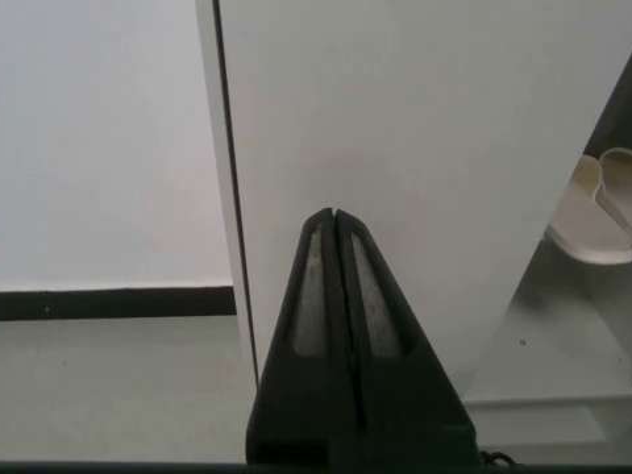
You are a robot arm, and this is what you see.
Camera distance of the closed door at x=406, y=133?
Answer: 26.4 cm
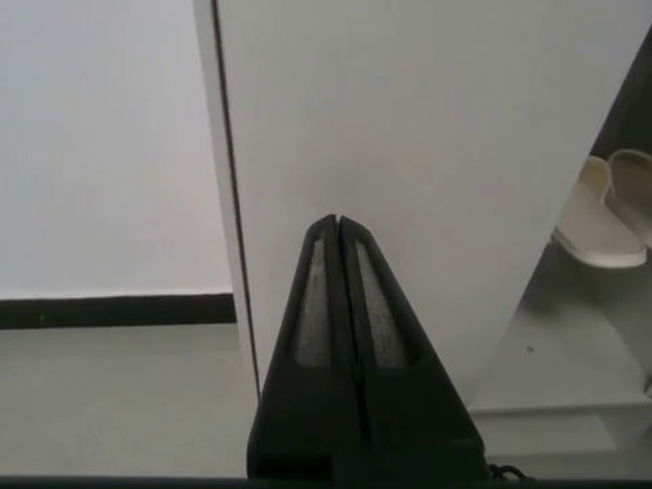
Camera distance of the white slippers at x=629, y=211?
Answer: 43.9 cm
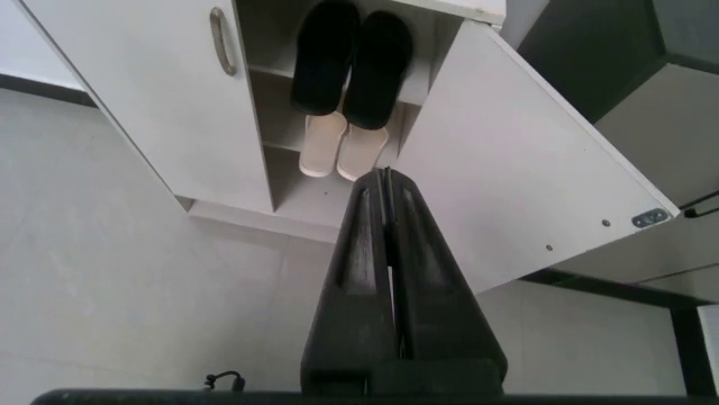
Camera distance of the surface at x=355, y=104?
Answer: 57.5 cm
